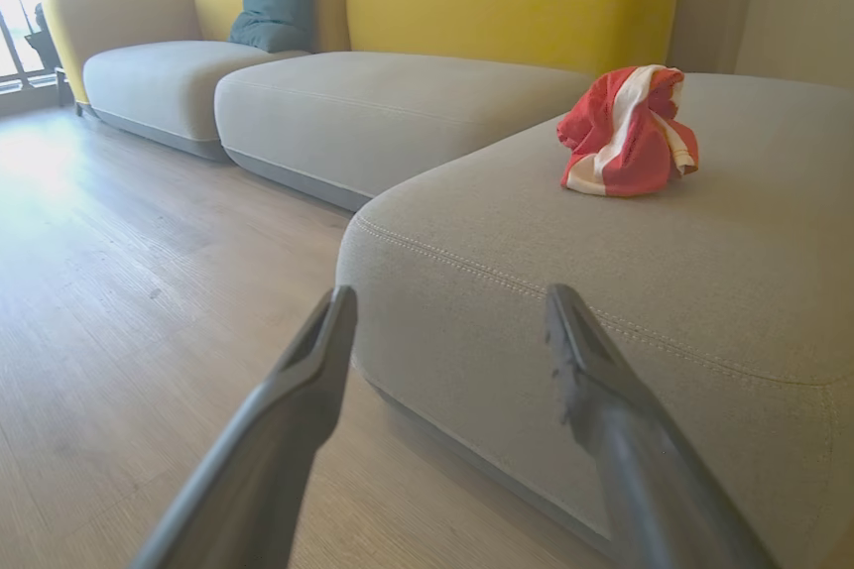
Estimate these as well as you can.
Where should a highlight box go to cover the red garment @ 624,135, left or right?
right
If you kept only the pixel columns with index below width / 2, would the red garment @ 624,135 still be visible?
no
